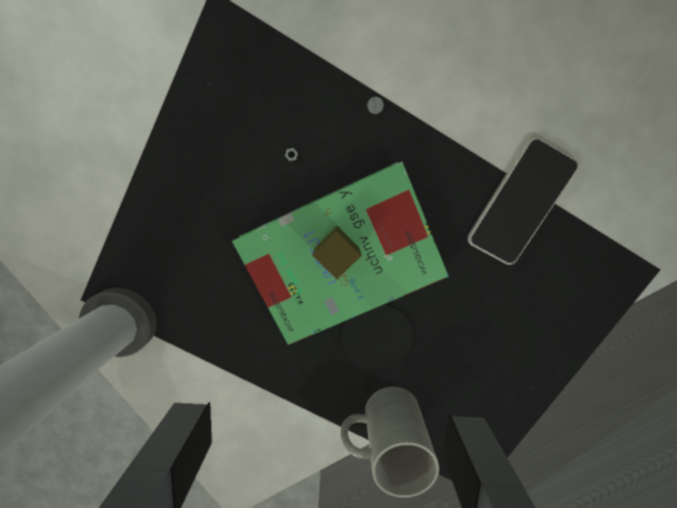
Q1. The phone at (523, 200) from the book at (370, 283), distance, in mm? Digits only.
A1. 208

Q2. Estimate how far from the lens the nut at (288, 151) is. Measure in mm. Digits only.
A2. 408

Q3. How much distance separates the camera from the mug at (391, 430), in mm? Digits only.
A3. 411

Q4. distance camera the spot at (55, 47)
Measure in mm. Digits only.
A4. 388

